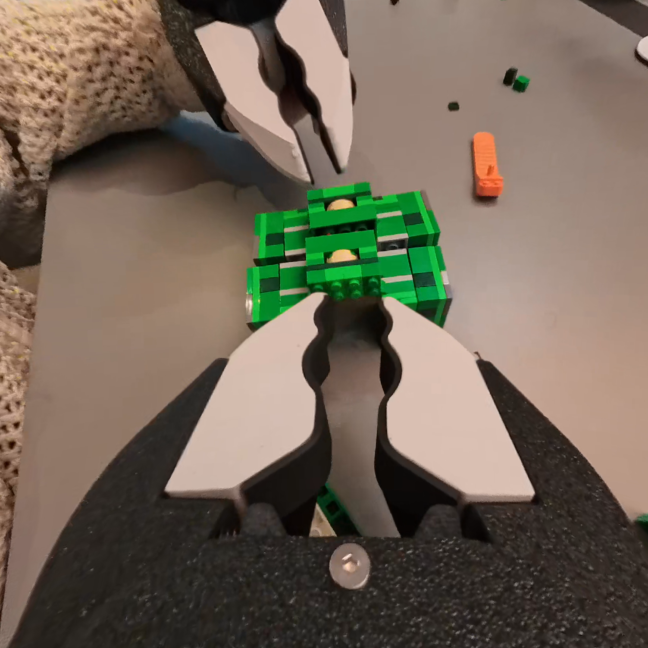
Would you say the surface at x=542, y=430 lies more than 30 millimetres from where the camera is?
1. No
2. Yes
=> 2. Yes
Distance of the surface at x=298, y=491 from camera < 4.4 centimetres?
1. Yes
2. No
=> 2. No
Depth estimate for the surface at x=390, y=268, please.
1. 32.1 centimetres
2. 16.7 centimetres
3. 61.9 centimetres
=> 2. 16.7 centimetres
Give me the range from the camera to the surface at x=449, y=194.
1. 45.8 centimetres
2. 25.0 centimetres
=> 2. 25.0 centimetres
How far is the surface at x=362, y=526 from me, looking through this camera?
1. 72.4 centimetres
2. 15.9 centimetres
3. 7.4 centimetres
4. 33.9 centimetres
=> 2. 15.9 centimetres
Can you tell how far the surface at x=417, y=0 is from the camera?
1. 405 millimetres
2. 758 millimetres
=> 1. 405 millimetres
